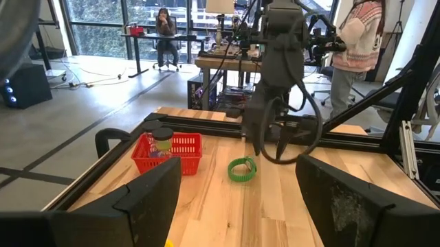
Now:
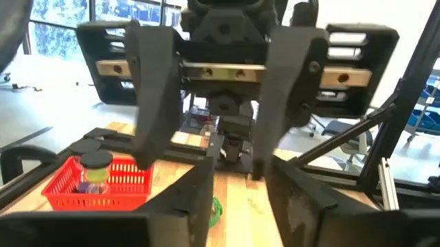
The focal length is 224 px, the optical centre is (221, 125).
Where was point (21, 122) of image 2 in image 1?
[82, 115]
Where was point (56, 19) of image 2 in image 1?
[92, 18]
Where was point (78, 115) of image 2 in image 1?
[125, 105]
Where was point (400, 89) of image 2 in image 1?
[417, 55]
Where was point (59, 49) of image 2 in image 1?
[98, 45]
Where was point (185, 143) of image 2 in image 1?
[223, 120]
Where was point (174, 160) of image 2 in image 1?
[215, 134]
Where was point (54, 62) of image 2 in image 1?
[97, 58]
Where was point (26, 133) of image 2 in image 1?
[87, 124]
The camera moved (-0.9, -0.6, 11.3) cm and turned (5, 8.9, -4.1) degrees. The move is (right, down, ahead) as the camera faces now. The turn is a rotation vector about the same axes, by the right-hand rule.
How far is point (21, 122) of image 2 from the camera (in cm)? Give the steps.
Same point in image 1: (82, 115)
Lens distortion: small
With the camera's turn undone = (82, 115) rotated by (-5, -8.9, 4.1) degrees = (29, 122)
Parallax in x = 29 − 21 = 8 px, too small to triangulate
Depth by eye ≈ 239.1 cm
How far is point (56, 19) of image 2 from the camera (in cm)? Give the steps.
Same point in image 1: (92, 18)
Lens distortion: small
With the camera's turn undone = (92, 18) rotated by (-5, -8.9, 4.1) degrees = (56, 21)
Parallax in y = 21 − 19 = 2 px, too small to triangulate
Depth by eye ≈ 419.1 cm
